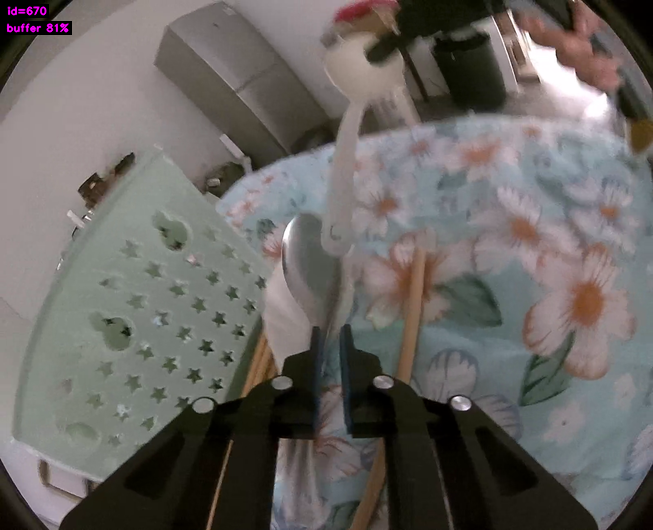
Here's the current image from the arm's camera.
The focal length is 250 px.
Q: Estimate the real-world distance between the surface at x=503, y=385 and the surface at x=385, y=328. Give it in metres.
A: 0.059 meters.
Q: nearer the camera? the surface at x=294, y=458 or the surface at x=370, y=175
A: The surface at x=294, y=458.
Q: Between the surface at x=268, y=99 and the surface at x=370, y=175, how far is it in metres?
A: 1.870 meters.
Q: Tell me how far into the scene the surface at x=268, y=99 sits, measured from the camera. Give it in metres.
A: 1.520 meters.
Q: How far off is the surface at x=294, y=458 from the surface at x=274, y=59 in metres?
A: 2.259 meters.
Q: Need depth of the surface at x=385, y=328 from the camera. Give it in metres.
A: 0.109 meters.
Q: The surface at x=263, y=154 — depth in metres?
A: 1.896 meters.
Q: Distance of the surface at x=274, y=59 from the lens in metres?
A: 1.428 meters.
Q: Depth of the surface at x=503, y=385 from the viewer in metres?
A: 0.065 meters.
